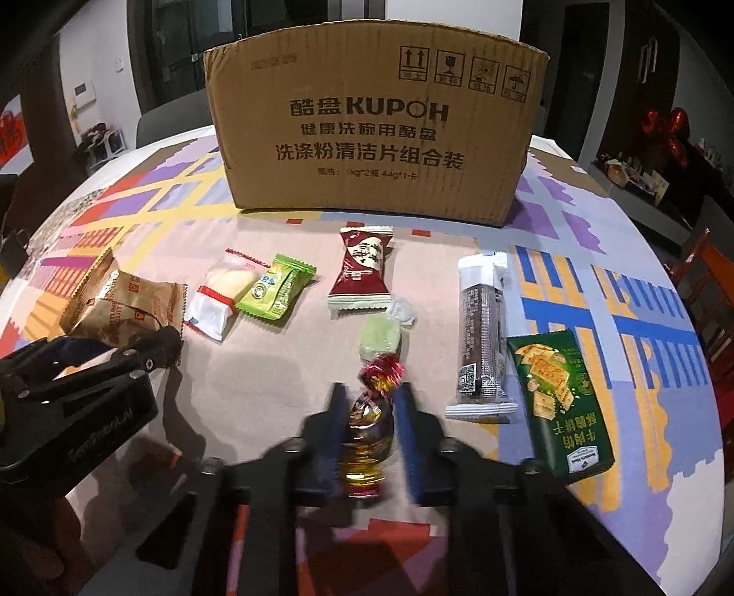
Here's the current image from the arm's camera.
[request] Can you tell if point (400, 240) is more than 400 millimeters away from the camera?
a) Yes b) No
[reply] b
[request] Compute the depth of point (319, 108) in camera coordinates.
a) 147 millimeters b) 651 millimeters c) 241 millimeters d) 396 millimeters
[reply] a
[request] depth of point (221, 138)
a) 88 millimeters b) 163 millimeters
[reply] b
[request] Estimate the distance that separates point (221, 138) and point (400, 240).
a) 326 millimeters b) 162 millimeters
[reply] b
[request] Please give distance of point (581, 364) from point (490, 455).
a) 75 millimeters b) 45 millimeters
[reply] a
[request] Is it the case that point (179, 141) lies farther from the camera than point (211, 390)?
a) Yes b) No
[reply] a
[request] Where along the depth axis is point (581, 364), counting from the camera?
a) 126 millimeters b) 247 millimeters c) 483 millimeters
[reply] a
[request] Checking: how far is point (490, 455) from my camera right now?
a) 665 millimeters b) 111 millimeters c) 366 millimeters d) 201 millimeters
[reply] b
